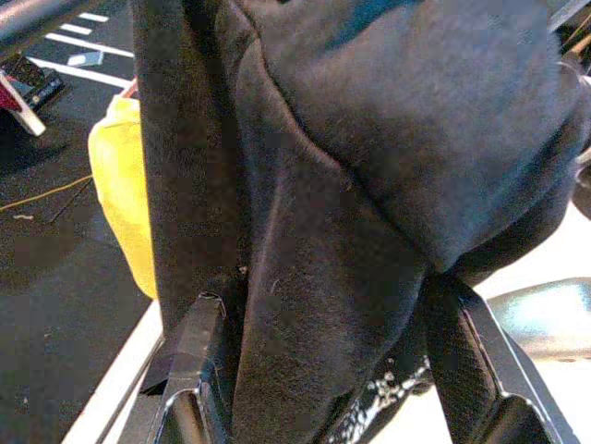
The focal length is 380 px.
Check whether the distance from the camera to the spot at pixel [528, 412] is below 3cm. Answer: no
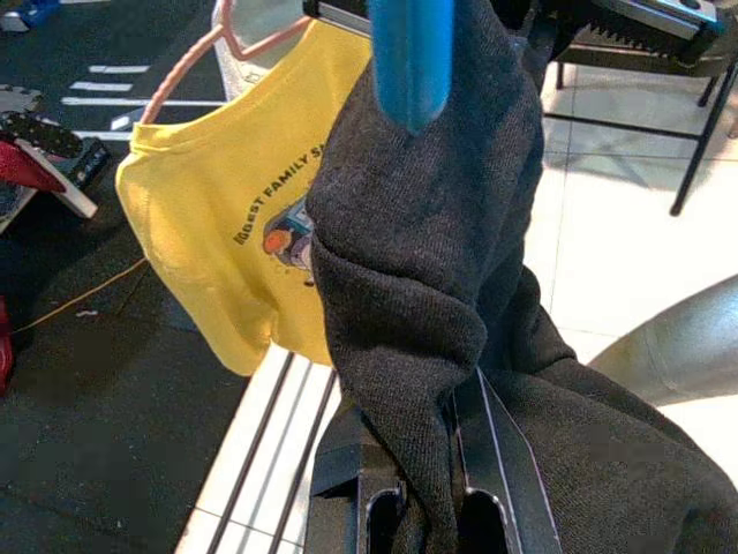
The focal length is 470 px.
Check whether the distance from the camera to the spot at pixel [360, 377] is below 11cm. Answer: yes
